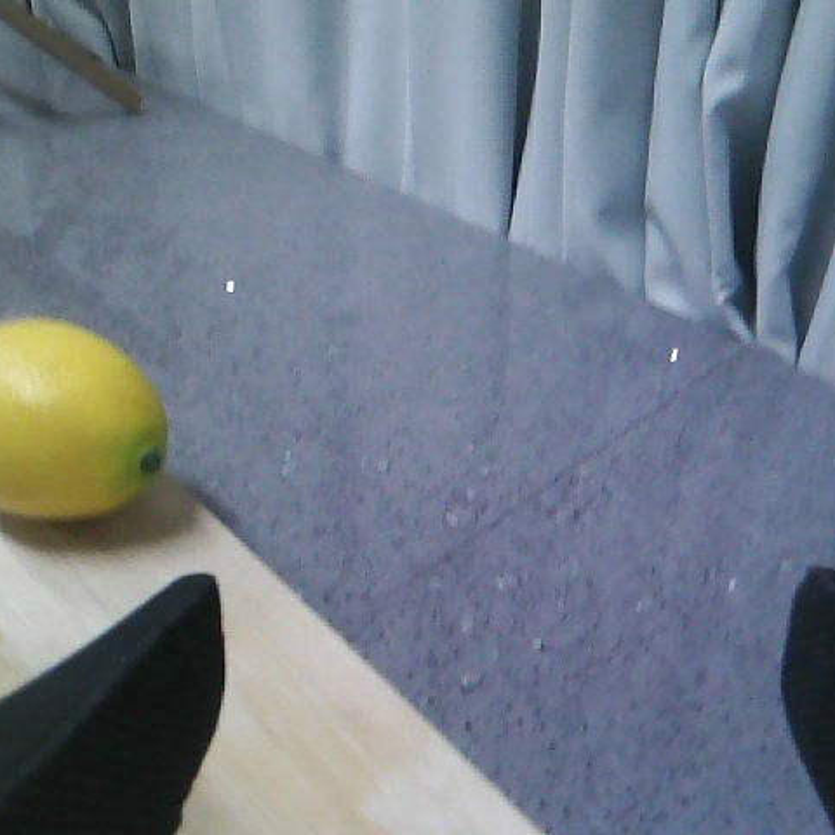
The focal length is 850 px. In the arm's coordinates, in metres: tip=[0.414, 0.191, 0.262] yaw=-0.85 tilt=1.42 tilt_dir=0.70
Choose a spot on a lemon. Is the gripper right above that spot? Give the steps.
Lemon: pixel (63, 427)
Spot straight below the gripper: below the picture
Offset right in the picture: about -0.133 m
Offset up in the picture: about 0.147 m
Picture right, in the arm's axes = (cos(yaw), sin(yaw)) = (cos(-0.85), sin(-0.85)) = (0.660, -0.751)
Picture up, in the arm's axes = (-sin(yaw), cos(yaw)) = (0.751, 0.660)
Move = offset right * picture right + offset up * picture up = -0.133 * (0.660, -0.751) + 0.147 * (0.751, 0.660) = (0.023, 0.197) m
New position = tip + move = (0.414, 0.191) + (0.023, 0.197) = (0.437, 0.388) m
Length of the move = sqrt(0.023^2 + 0.197^2) = 0.198 m
Lined up (within 0.02 m)? 0.198 >= 0.02, so no
